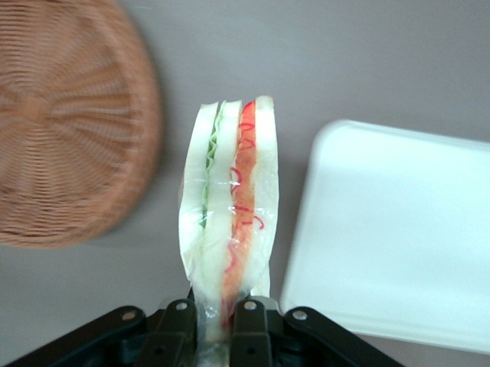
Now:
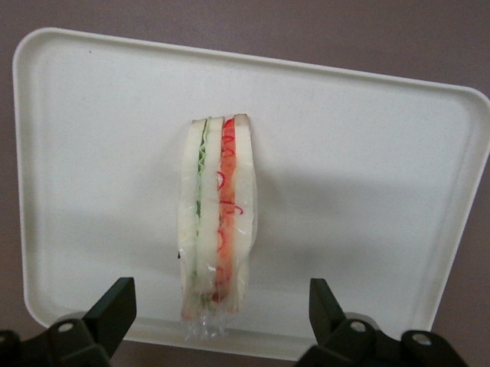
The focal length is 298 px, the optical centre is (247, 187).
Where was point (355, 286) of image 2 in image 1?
out of view
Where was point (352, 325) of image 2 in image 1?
on the gripper
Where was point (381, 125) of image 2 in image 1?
out of view
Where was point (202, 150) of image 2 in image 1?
moved
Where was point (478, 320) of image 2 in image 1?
out of view
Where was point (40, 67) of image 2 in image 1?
[327, 142]
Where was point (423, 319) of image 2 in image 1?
out of view
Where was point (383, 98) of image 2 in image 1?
out of view
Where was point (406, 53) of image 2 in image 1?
out of view
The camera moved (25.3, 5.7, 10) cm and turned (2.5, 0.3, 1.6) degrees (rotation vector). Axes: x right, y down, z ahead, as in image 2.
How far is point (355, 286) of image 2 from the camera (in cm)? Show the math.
In image 1: out of view, so can't triangulate
Depth by eye ≈ 27.6 cm
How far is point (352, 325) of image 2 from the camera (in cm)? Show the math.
In image 1: it moves with the camera, so can't triangulate
Depth by eye ≈ 10.5 cm
